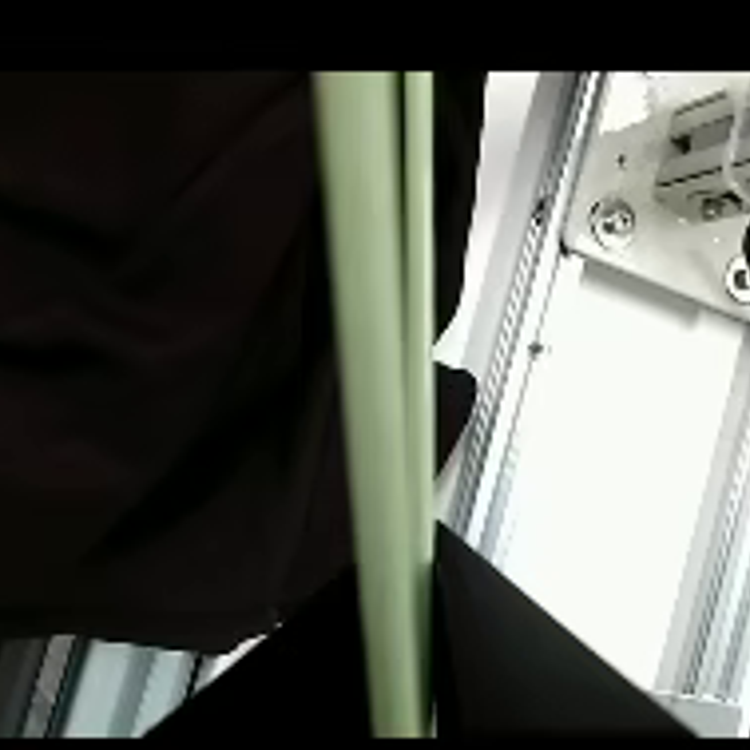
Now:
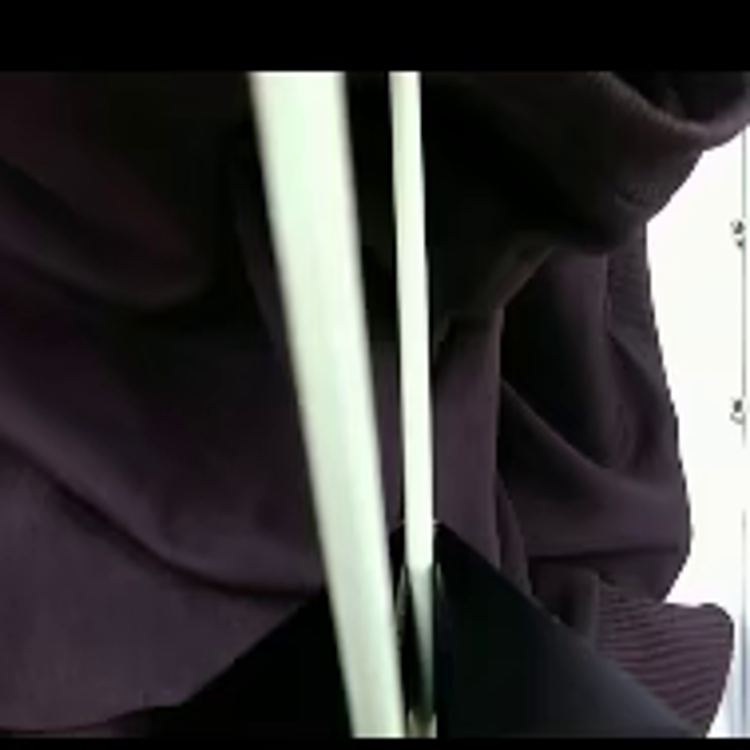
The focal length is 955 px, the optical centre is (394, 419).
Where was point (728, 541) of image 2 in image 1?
[499, 325]
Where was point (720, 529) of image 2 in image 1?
[494, 313]
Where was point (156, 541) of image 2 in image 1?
out of view
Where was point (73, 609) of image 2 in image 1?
out of view
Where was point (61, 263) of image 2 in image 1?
out of view
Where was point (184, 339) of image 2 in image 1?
out of view
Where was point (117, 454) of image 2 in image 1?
out of view
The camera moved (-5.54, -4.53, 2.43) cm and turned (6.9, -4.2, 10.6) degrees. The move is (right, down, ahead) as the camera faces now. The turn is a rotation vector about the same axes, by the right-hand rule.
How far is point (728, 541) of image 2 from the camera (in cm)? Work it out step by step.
In image 1: (499, 325)
Lens distortion: small
Corrected for the turn = (499, 325) rotated by (-6.9, 4.2, -10.6) degrees = (561, 415)
Parallax in x = 561 - 728 = -167 px
Pixels from centre = 561 - 394 = 167 px
Depth = (focal length * move right - pixels from centre * move ahead) / parallax = (955 * (-5.54) - 167 * 2.43) / (-167) = (-5290.7 - 405.81) / (-167) = -5696.51 / (-167) = 34.1 cm
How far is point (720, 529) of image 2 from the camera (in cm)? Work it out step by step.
In image 1: (494, 313)
Lens distortion: small
Corrected for the turn = (494, 313) rotated by (-6.9, 4.2, -10.6) degrees = (553, 404)
Parallax in x = 553 - 720 = -167 px
Pixels from centre = 553 - 394 = 159 px
Depth = (focal length * move right - pixels from centre * move ahead) / parallax = (955 * (-5.54) - 159 * 2.43) / (-167) = (-5290.7 - 386.37) / (-167) = -5677.07 / (-167) = 34.0 cm
